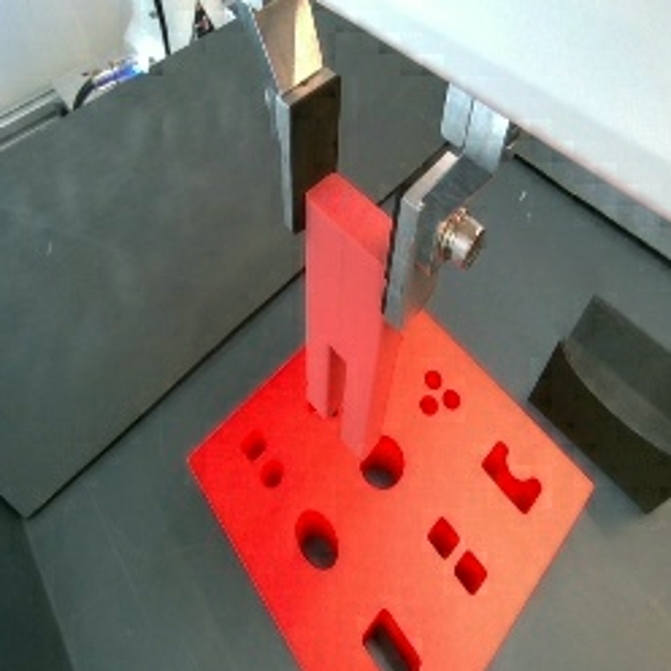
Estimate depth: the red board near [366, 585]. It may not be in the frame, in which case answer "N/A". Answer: Roughly 297 millimeters.
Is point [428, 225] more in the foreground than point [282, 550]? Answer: Yes.
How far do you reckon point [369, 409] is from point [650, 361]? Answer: Roughly 362 millimeters.
